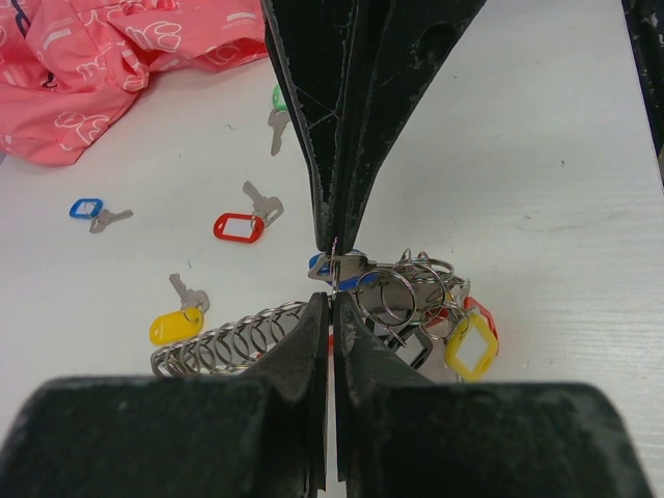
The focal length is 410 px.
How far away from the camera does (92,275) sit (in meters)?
0.358

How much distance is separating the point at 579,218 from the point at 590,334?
0.064 m

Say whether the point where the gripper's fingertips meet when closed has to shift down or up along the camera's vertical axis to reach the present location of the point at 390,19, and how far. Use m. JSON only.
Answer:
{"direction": "up", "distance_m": 0.064}

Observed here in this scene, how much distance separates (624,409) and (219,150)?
0.338 meters

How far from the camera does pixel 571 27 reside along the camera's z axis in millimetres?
273

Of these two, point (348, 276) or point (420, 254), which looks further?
point (420, 254)

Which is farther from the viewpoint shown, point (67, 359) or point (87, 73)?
point (87, 73)

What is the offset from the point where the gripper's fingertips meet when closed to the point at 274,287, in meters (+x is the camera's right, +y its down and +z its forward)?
(-0.041, 0.008, 0.126)

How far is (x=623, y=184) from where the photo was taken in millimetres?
216

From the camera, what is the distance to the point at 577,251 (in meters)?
0.210

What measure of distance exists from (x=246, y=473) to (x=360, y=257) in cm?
12.2

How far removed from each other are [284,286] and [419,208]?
103 millimetres

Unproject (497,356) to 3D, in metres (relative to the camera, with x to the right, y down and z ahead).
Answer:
(0.080, 0.054, 0.203)

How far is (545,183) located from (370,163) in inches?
6.53

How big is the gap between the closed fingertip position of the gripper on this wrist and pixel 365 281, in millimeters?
14

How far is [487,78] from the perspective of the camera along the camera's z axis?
28.3 centimetres

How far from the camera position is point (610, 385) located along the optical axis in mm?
180

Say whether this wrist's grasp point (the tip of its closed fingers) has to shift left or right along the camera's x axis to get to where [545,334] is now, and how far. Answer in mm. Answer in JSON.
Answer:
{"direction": "right", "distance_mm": 105}

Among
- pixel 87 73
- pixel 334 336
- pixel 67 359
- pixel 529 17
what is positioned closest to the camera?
pixel 334 336

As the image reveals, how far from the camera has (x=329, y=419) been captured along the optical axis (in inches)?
3.41

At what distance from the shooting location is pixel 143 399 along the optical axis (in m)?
0.033

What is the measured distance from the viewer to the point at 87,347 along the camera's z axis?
1.054ft

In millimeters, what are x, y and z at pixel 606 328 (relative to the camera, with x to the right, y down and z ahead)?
(127, 38, 190)

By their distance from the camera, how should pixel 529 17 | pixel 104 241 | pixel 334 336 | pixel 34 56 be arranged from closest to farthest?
pixel 334 336 < pixel 529 17 < pixel 104 241 < pixel 34 56

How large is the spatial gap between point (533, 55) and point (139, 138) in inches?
14.82

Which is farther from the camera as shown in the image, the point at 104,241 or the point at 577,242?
the point at 104,241

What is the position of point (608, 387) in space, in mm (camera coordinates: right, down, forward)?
(121, 63, 180)
